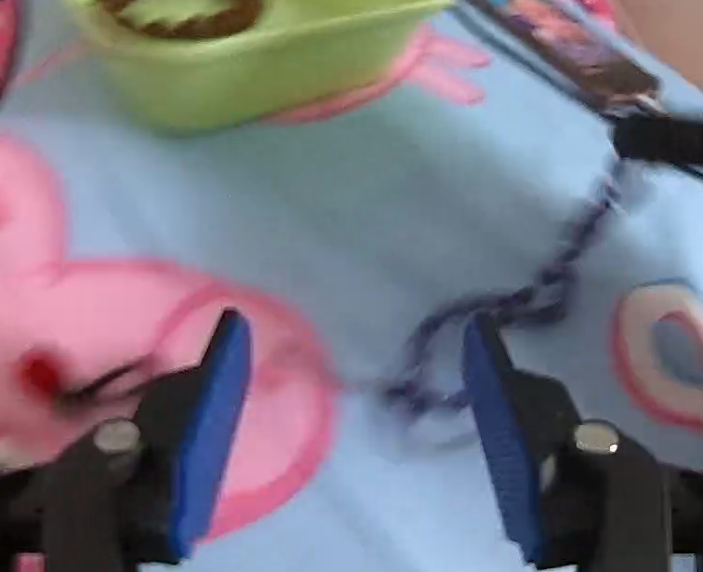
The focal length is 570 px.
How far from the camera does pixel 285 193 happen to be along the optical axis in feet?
0.695

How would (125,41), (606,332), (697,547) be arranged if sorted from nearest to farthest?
(697,547) < (125,41) < (606,332)

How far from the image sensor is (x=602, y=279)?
0.222 meters

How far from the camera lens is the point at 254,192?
209mm

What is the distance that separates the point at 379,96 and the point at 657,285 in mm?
157

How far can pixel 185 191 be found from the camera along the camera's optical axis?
20.2 cm

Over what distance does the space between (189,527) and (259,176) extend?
0.164m

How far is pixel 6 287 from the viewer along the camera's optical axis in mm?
160

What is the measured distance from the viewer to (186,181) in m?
0.205

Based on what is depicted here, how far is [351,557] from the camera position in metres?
0.141

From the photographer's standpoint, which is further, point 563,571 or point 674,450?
point 674,450

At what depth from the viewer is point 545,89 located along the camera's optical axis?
30.5 cm

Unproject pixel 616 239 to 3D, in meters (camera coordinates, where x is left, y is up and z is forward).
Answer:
(-0.119, 0.018, 0.239)

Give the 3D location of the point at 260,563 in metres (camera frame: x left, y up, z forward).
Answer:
(0.023, -0.073, 0.135)

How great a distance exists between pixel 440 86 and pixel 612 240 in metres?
0.117

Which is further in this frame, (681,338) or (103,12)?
(103,12)

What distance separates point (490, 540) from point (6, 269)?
0.171 metres

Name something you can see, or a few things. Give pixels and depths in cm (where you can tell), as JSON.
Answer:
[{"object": "phone", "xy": [570, 45], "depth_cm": 33.8}, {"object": "blue cartoon blanket", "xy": [347, 203], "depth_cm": 21.5}, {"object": "brown bead bracelet", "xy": [179, 3]}, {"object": "purple bead necklace", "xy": [575, 249]}]
